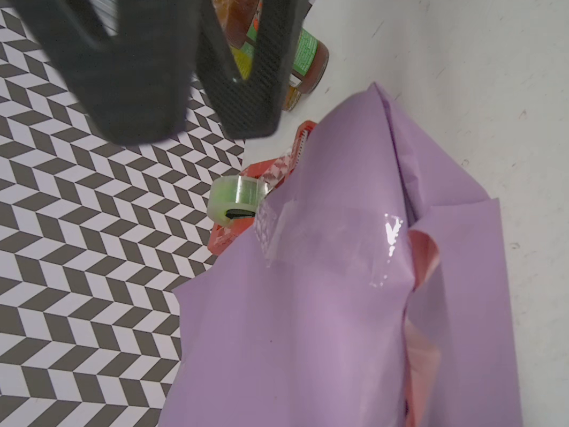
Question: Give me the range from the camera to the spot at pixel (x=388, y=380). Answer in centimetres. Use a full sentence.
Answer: In this image, the depth of the spot at pixel (x=388, y=380) is roughly 8 centimetres.

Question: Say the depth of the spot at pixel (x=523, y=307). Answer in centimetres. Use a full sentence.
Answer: From the lens, the spot at pixel (x=523, y=307) is about 12 centimetres away.

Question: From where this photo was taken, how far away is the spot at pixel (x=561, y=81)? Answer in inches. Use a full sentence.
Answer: The z-distance from the camera to the spot at pixel (x=561, y=81) is 5 inches.

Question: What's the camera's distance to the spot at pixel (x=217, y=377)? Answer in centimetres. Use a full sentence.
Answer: The distance from the camera to the spot at pixel (x=217, y=377) is 17 centimetres.

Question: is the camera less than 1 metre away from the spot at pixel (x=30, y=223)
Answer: Yep.

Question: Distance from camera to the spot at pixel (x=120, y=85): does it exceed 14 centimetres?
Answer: Nope.

